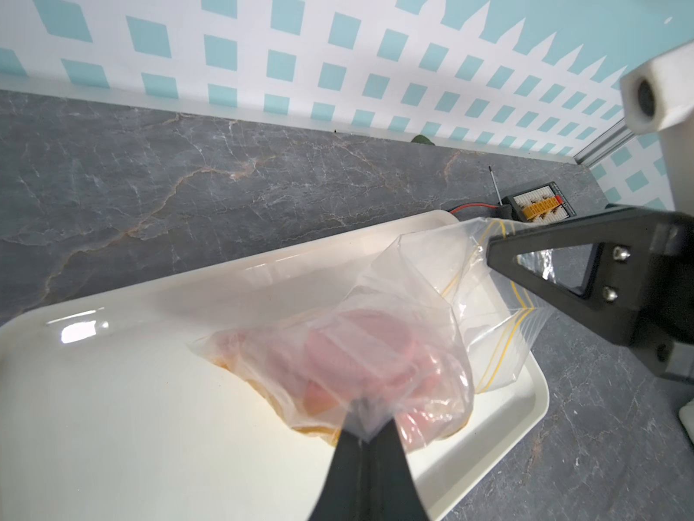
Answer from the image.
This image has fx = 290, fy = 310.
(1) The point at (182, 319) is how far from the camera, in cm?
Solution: 22.8 centimetres.
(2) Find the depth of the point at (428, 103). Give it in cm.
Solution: 41.4 centimetres.
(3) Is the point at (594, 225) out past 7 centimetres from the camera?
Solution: Yes.
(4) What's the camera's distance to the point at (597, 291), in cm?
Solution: 15.1 centimetres.
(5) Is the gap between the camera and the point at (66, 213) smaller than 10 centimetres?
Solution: No.
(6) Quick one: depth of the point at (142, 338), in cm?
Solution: 21.6 centimetres.
